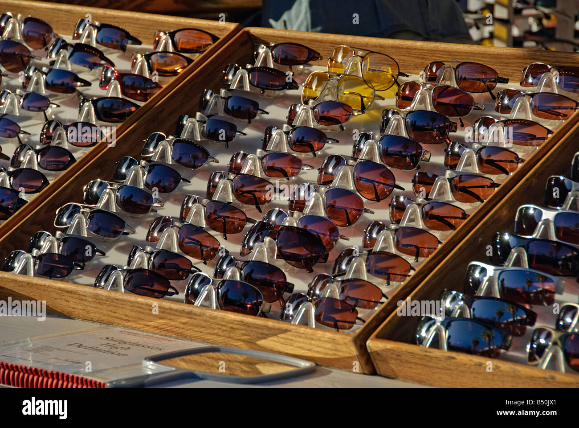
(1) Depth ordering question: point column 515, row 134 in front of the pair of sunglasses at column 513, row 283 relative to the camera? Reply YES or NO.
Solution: NO
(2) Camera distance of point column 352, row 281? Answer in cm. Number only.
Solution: 155.5
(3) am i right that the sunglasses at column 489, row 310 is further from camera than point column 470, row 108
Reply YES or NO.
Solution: NO
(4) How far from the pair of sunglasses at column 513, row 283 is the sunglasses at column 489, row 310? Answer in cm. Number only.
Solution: 6.8
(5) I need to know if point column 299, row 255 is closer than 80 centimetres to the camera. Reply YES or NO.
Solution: NO
